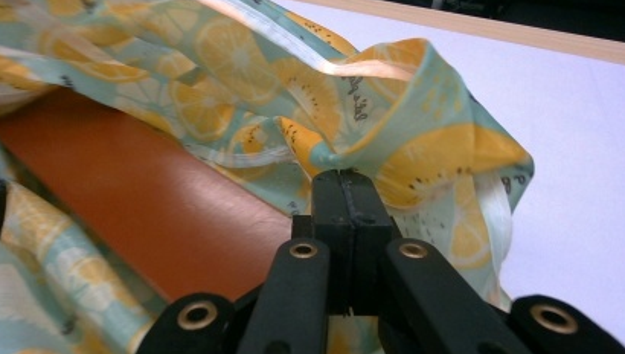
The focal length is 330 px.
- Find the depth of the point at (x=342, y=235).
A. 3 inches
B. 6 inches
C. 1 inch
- A.
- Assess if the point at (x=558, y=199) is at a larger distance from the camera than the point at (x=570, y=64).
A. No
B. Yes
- A.
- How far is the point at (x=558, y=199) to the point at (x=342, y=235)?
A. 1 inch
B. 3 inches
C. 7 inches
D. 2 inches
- C.
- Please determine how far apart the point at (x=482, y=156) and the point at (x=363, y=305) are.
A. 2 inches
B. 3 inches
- A.
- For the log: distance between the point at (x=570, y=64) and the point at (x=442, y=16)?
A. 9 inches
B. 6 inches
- B.
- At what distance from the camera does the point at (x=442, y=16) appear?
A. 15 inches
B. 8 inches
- A.
